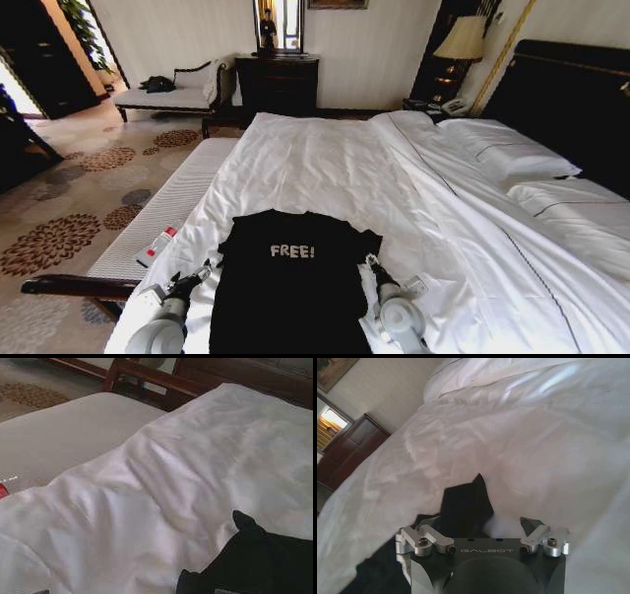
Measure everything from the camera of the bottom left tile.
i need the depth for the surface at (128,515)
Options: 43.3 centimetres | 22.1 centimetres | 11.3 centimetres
43.3 centimetres
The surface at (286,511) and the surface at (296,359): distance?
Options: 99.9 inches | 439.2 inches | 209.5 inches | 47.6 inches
99.9 inches
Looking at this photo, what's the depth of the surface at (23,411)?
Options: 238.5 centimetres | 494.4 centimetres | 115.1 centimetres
238.5 centimetres
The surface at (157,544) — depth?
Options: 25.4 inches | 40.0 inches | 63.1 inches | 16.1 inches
16.1 inches
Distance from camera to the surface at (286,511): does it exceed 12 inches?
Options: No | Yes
Yes
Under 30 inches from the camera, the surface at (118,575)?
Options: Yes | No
Yes
